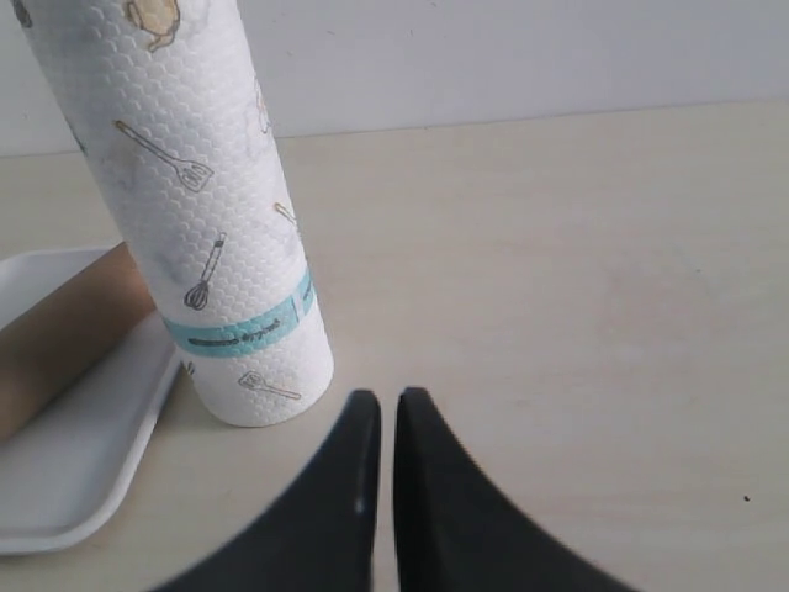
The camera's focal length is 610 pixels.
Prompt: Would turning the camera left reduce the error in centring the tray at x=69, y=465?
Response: Yes

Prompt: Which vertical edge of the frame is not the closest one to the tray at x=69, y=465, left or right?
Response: Right

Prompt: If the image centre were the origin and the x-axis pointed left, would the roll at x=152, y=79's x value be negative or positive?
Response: Positive

